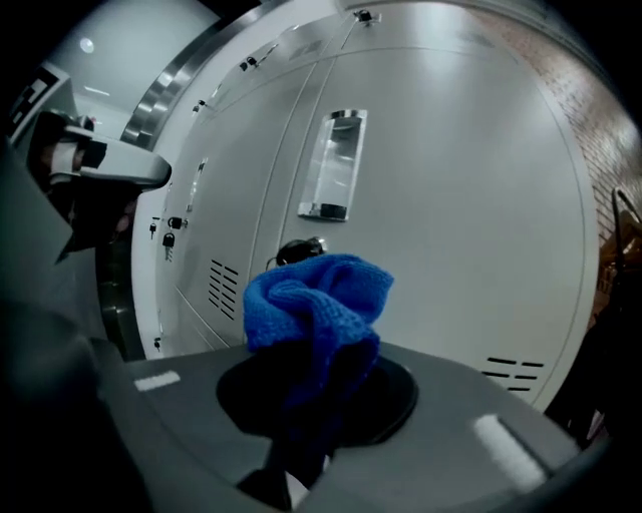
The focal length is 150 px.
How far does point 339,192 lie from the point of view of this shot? About 10.7 centimetres
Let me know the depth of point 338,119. About 11.0 centimetres
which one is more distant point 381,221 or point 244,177 Point 244,177
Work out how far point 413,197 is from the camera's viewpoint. About 8.6 centimetres
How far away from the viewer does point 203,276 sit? About 19.2 centimetres
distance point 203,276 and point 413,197 About 26.8 centimetres
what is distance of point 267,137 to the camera About 14.8 centimetres
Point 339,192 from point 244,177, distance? About 12.7 centimetres
